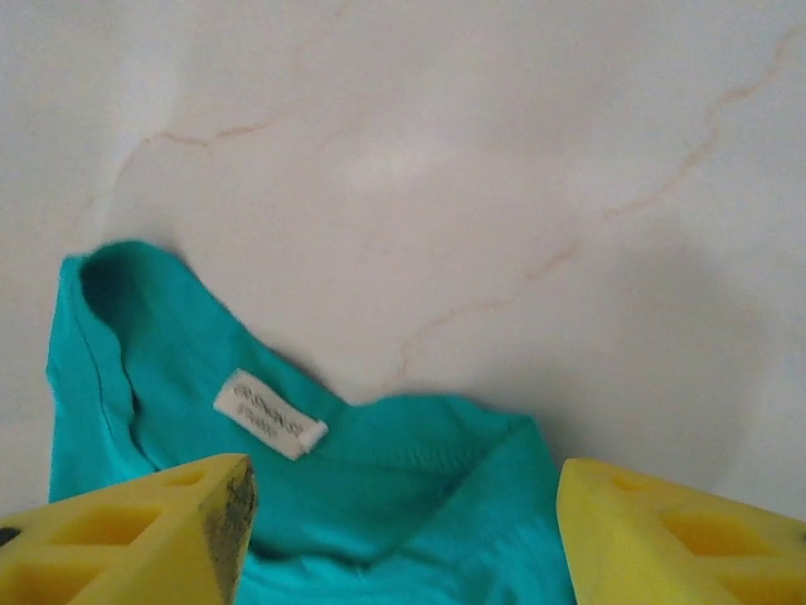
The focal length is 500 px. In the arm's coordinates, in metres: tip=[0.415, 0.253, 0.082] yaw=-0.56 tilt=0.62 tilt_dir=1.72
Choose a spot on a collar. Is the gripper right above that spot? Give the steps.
Collar: at (430, 439)
Spot straight below the gripper: (490, 414)
Error right in the picture ≈ -0.018 m
Error up in the picture ≈ -0.009 m
Picture right, in the arm's axes = (cos(yaw), sin(yaw)) = (cos(-0.56), sin(-0.56)) = (0.847, -0.531)
Picture up, in the arm's axes = (-sin(yaw), cos(yaw)) = (0.531, 0.847)
Move = error right * picture right + error up * picture up = -0.018 * (0.847, -0.531) + (-0.009) * (0.531, 0.847) = (-0.020, 0.002) m
Goal = tip + move = (0.415, 0.253) + (-0.020, 0.002) = (0.395, 0.255) m
Length of the move = sqrt((-0.020)^2 + 0.002^2) = 0.02010 m
Lined up (within 0.02 m)? 0.02010 >= 0.02, so no
